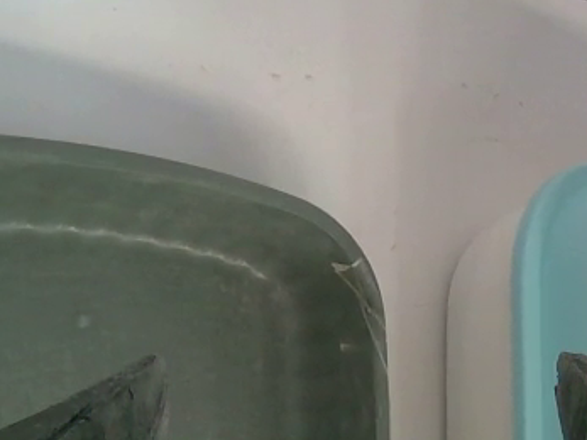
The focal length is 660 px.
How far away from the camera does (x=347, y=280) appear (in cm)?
31.8

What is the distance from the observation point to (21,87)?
31.6cm

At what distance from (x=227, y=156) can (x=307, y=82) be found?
0.236 feet

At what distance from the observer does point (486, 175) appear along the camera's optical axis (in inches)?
17.94

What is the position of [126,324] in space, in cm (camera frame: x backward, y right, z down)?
(-31.4, -7.7, 4.9)

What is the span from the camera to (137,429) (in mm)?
130

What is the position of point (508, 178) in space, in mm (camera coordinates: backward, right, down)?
(-466, 155, -30)

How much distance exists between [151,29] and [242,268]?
0.422 ft

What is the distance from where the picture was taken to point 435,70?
449 millimetres

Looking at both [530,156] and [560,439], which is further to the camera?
[530,156]

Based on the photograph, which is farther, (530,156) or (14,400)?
(530,156)

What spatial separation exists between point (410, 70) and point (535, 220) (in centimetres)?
14.8

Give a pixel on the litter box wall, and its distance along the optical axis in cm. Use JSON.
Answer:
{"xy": [542, 373], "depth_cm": 31.9}

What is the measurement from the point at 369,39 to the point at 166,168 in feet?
0.660

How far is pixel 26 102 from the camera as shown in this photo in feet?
1.034

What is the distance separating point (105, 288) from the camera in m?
0.313

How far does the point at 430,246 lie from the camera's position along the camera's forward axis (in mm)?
419

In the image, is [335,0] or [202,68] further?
[335,0]
